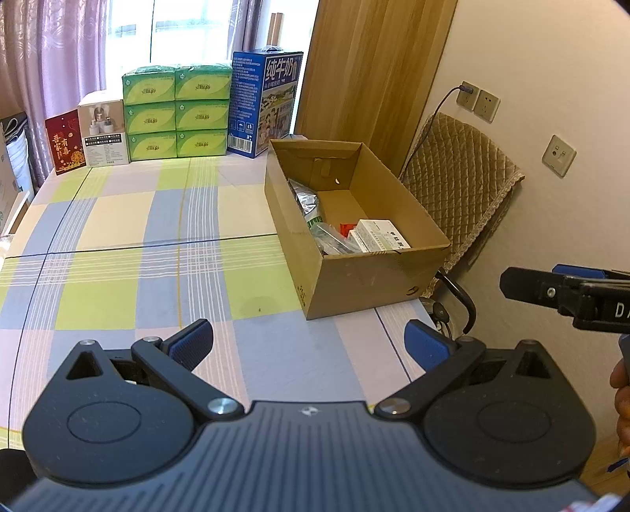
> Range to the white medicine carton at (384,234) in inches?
around 19.9 inches
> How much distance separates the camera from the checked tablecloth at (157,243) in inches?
around 19.0 inches
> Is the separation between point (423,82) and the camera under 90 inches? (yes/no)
yes
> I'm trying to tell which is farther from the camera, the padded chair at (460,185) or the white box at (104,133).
the padded chair
